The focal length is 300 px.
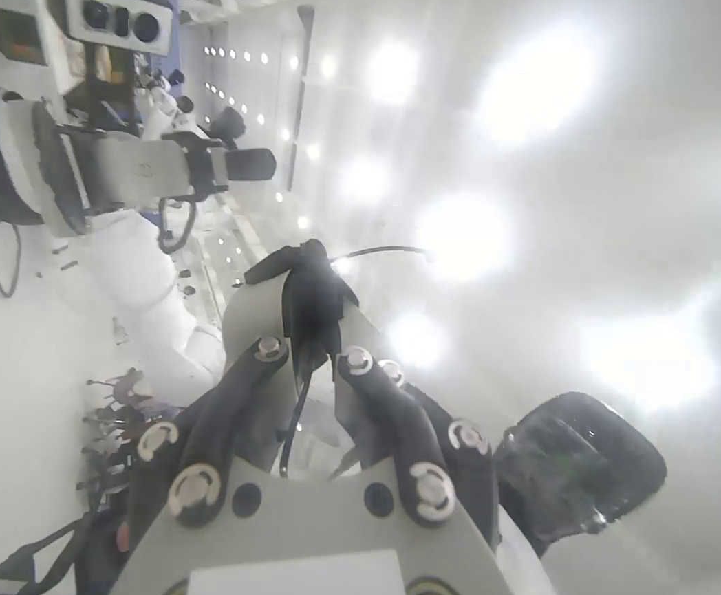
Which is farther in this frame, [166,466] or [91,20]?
[91,20]

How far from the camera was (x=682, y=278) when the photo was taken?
310.7cm

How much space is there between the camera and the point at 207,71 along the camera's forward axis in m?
6.234

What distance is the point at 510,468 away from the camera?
1.669 feet

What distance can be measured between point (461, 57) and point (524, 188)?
182.2cm

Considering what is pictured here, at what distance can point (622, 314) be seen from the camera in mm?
3419

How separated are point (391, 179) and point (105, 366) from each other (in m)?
4.631

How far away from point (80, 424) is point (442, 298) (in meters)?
4.346

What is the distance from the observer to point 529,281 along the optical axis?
3.865 meters

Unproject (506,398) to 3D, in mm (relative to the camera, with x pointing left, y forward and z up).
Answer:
(-1816, 4286, -1269)

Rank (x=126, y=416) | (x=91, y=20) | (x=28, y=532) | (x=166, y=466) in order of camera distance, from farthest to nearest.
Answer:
(x=126, y=416)
(x=28, y=532)
(x=91, y=20)
(x=166, y=466)

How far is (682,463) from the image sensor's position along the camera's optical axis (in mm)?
3354

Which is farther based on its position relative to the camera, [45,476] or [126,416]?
[126,416]

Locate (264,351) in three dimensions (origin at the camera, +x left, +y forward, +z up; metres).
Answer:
(0.030, 0.090, -0.016)

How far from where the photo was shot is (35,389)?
184.7 centimetres

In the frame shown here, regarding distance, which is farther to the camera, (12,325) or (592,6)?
(592,6)

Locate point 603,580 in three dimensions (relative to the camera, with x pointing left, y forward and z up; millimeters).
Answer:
(-2465, 3721, -2914)

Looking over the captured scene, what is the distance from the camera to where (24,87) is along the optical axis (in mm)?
1950

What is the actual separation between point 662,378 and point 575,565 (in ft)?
7.573

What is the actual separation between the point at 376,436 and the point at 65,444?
3.327m

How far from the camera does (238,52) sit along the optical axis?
247.56 inches

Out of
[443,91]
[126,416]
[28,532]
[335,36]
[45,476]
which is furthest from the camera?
[335,36]

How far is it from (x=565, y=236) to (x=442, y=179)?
1.597 meters
